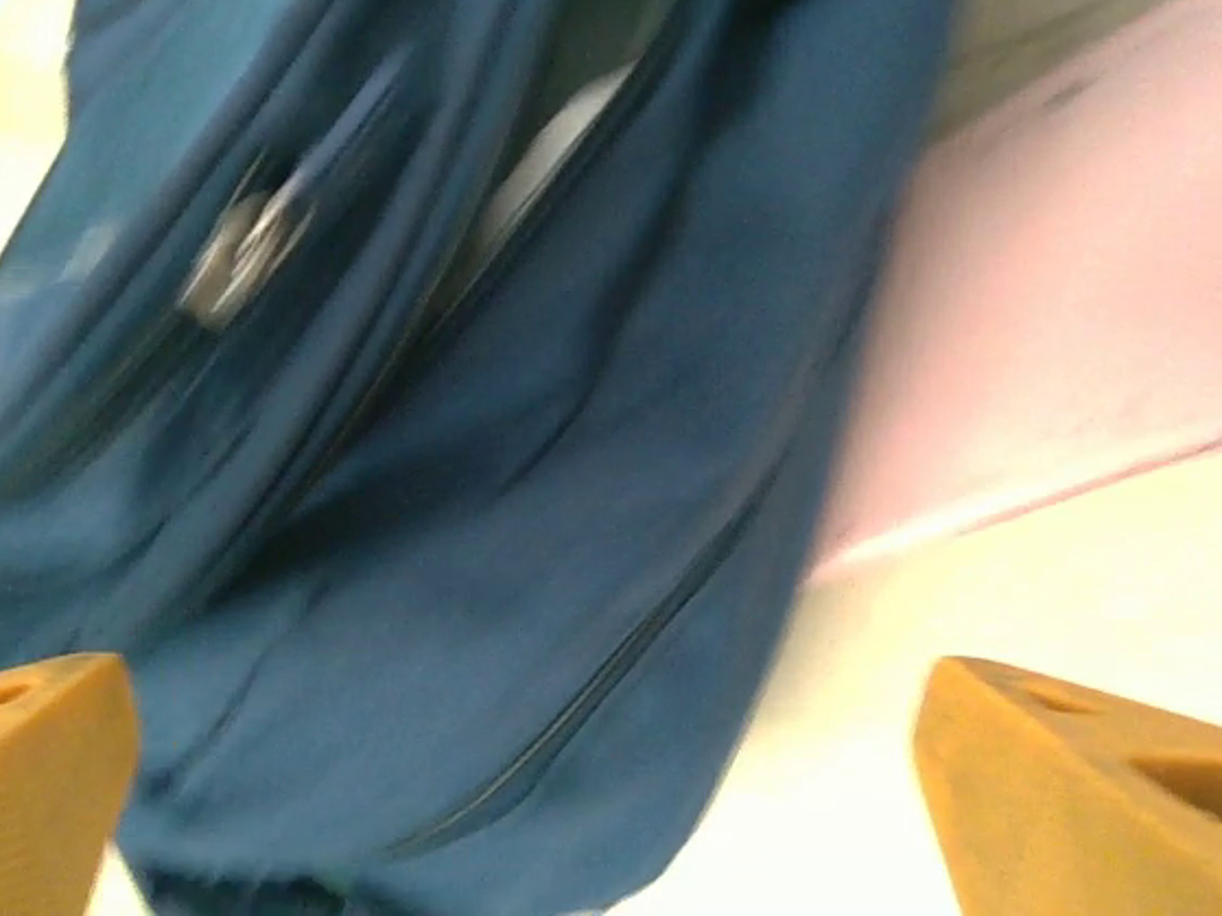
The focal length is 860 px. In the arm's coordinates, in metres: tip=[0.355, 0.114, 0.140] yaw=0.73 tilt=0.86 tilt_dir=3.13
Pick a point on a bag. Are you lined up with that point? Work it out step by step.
Bag: at (486, 86)
Going straight down, the gripper lands at: (902, 568)
Offset right in the image ≈ -0.029 m
Offset up in the image ≈ 0.083 m
Image right, in the arm's axes = (cos(yaw), sin(yaw)) = (cos(0.73), sin(0.73)) = (0.745, 0.667)
Image up, in the arm's axes = (-sin(yaw), cos(yaw)) = (-0.667, 0.745)
Move = offset right × image right + offset up × image up = -0.029 × (0.745, 0.667) + 0.083 × (-0.667, 0.745) = (-0.077, 0.042) m
Target = tip + move = (0.355, 0.114) + (-0.077, 0.042) = (0.278, 0.156) m
Distance to move = √((-0.077)² + 0.042²) = 0.088 m
Lined up (within 0.02 m)? 0.088 ≥ 0.02, so no
